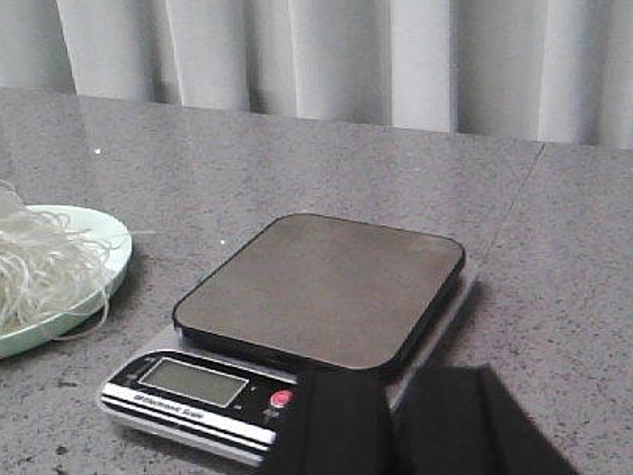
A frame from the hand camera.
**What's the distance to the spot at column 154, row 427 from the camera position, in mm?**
Approximately 390 mm

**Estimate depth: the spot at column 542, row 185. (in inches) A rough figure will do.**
Approximately 25 in

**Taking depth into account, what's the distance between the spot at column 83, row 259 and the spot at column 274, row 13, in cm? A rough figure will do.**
Approximately 42 cm

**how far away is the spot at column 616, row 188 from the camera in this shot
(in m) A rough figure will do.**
Approximately 0.62 m

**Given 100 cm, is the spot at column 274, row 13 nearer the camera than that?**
Yes

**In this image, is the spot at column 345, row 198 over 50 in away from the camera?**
No

